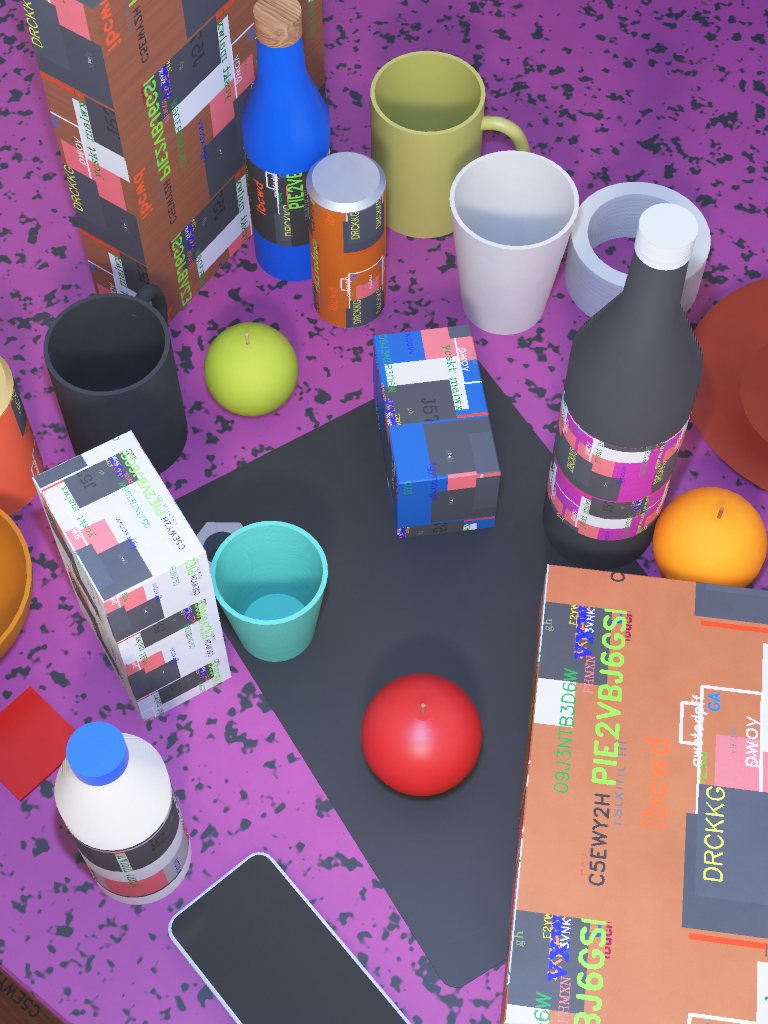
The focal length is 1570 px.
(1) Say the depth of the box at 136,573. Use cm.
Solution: 85.2 cm
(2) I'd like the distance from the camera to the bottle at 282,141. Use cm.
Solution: 104.0 cm
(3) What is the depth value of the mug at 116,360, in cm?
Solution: 108.4 cm
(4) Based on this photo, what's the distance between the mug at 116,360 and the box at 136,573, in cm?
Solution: 27.4 cm
